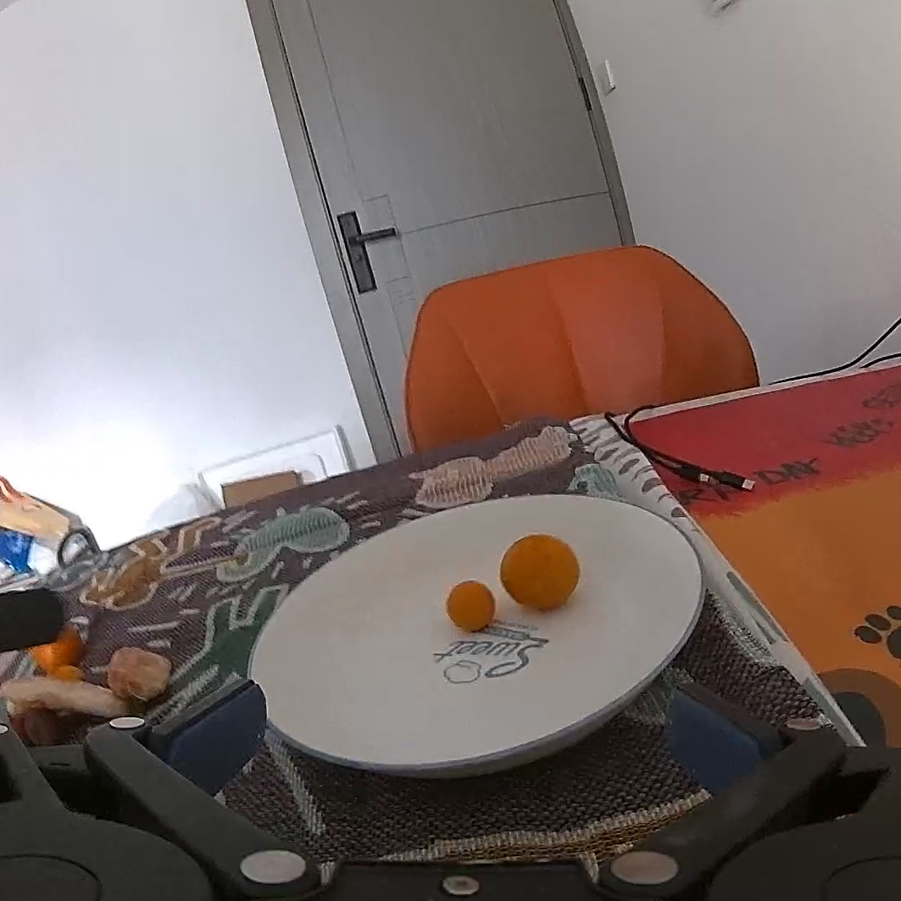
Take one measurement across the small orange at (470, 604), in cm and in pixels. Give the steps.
Actual size ≈ 2.6 cm
Opposite edges: (470, 581), (470, 632)
Apparent size = 632 - 581 = 51 px
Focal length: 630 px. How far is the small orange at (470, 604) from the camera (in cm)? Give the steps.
Distance = focal length × actual size / apparent size = 630 × 2.6 / 51 = 32.1 cm
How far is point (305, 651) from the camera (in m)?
0.295
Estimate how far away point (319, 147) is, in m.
1.482
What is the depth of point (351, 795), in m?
0.230
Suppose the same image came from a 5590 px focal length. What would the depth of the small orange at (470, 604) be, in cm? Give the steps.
Distance = focal length × actual size / apparent size = 5590 × 2.6 / 51 = 285.0 cm
